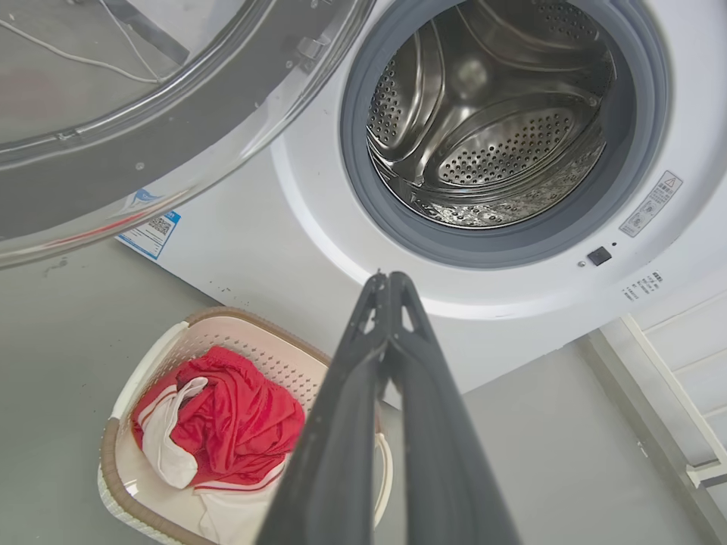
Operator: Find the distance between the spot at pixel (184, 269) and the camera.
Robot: I'd say 588 millimeters.
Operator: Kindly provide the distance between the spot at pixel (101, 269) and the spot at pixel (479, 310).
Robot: roughly 564 millimeters
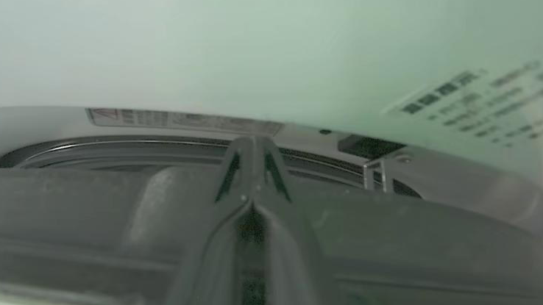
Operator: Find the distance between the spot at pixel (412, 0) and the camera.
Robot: I'd say 81 millimeters.
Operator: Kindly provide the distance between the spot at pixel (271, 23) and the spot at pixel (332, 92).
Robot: roughly 31 millimeters
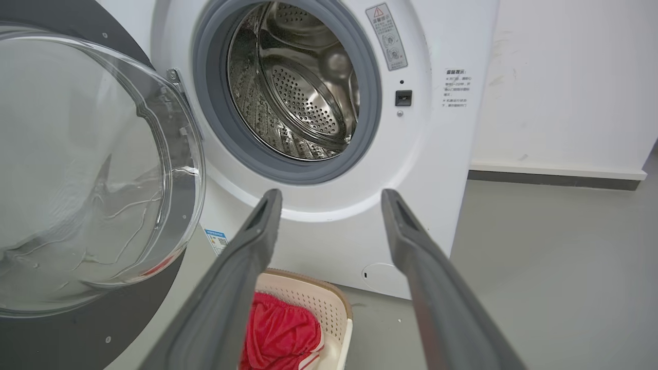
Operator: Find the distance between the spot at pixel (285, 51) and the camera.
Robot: I'd say 761 millimeters.
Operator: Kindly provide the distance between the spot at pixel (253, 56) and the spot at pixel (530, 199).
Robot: roughly 1036 millimeters
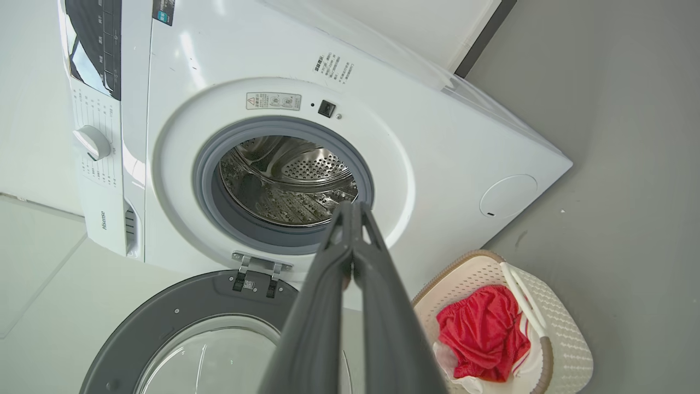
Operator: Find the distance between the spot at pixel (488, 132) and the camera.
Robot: I'd say 445 millimeters.
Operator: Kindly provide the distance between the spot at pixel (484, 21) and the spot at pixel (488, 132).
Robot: roughly 647 millimeters
